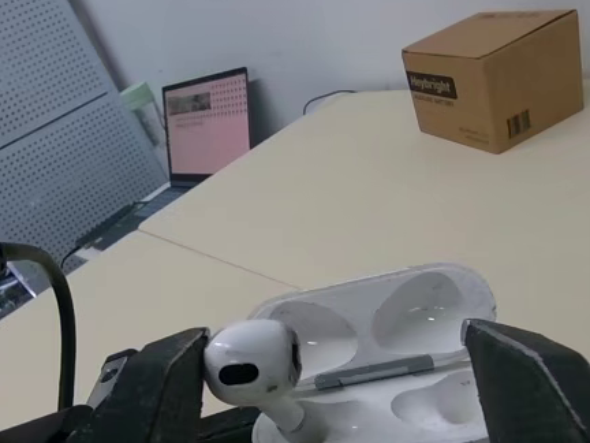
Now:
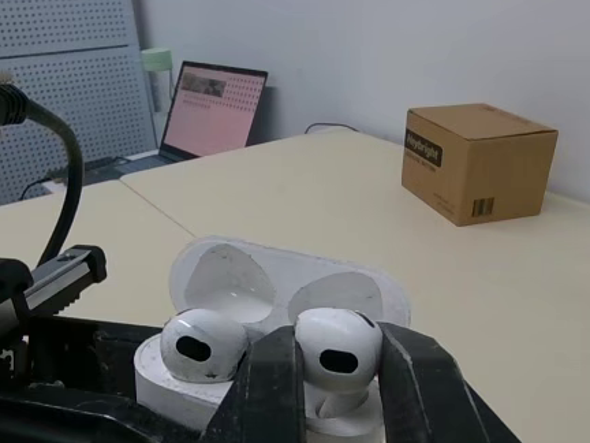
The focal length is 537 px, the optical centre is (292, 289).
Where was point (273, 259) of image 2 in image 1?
moved
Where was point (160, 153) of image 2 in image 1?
[172, 185]
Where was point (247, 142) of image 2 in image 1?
[251, 144]
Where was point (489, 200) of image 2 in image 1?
[523, 113]
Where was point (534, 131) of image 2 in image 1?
[549, 21]
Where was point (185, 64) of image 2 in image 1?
[165, 90]
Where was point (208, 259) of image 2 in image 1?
moved
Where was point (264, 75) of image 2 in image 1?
[243, 71]
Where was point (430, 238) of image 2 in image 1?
[473, 178]
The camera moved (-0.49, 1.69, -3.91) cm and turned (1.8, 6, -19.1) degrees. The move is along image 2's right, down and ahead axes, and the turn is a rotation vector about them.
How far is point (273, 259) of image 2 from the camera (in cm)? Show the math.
Same point in image 1: it moved, so can't triangulate
Depth by eye: about 11.1 cm
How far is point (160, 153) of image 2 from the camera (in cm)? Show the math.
Same point in image 1: (172, 185)
Lens distortion: small
Without the rotation = (172, 185) rotated by (-1.8, -6, 19.1) degrees = (153, 156)
Parallax in x = 153 - 160 = -7 px, too small to triangulate
Depth by eye: about 127.1 cm
